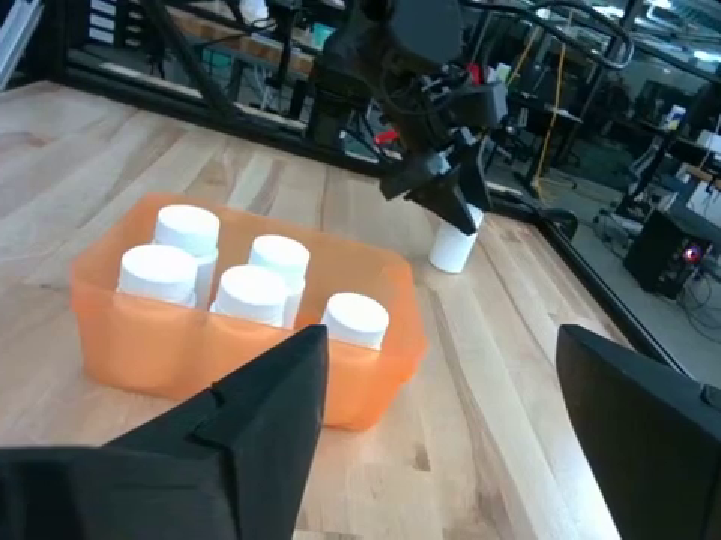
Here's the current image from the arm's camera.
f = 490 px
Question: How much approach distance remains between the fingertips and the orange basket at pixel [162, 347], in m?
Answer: 0.118

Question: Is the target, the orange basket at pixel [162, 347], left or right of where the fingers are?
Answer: left

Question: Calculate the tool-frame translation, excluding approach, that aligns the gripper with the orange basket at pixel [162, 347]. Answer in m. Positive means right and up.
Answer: [-0.133, -0.067]

